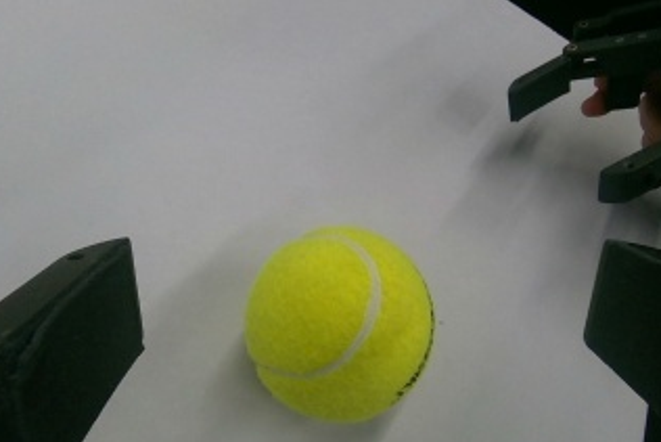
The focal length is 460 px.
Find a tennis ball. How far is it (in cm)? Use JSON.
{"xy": [339, 311], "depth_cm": 13.2}
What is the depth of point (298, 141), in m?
0.25
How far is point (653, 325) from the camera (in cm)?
7.8
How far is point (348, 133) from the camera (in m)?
0.27
